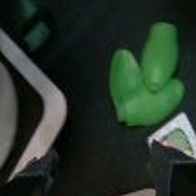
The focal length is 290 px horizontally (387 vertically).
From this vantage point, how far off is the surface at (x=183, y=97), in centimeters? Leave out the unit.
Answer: 25.8
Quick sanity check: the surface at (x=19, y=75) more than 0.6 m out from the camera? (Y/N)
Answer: N.
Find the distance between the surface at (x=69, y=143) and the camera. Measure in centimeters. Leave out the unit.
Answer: 28.3
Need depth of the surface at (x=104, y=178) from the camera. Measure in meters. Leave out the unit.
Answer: 0.263
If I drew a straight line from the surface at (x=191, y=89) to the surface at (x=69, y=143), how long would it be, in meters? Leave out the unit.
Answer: 0.119
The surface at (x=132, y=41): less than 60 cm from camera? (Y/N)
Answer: Y.
